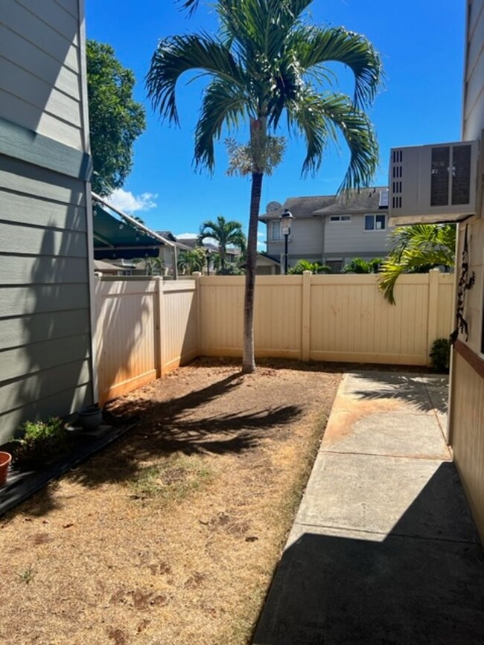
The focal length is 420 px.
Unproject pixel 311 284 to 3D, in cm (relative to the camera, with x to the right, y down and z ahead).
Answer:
(131, -71, 779)

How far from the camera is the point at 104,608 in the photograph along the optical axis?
1.96m

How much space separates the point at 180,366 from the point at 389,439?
4399 mm

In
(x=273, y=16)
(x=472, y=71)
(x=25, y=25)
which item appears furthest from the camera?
(x=273, y=16)

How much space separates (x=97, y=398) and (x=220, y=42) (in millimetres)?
5309

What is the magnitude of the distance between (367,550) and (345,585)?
0.34 meters

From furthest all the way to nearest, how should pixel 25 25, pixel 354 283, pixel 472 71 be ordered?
pixel 354 283, pixel 25 25, pixel 472 71

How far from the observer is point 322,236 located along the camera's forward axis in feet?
64.2

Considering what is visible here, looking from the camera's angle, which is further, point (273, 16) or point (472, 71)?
point (273, 16)

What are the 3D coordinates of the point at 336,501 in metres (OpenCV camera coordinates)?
(0.66, 1.26, 2.91)

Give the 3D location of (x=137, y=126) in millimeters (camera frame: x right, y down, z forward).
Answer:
(-4202, -7895, 16672)

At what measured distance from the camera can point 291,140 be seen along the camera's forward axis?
6.55 metres

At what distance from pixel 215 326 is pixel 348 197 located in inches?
139

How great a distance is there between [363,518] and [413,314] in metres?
5.35

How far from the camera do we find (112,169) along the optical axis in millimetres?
16047

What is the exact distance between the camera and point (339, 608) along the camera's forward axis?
6.31 feet

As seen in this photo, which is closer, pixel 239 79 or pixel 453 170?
pixel 453 170

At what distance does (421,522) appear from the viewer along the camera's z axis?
2635 mm

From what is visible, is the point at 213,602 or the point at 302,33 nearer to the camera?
the point at 213,602

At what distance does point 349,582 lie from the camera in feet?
6.89

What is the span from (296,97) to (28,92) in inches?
143

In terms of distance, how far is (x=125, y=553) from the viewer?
7.84 ft

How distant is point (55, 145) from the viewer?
400 cm
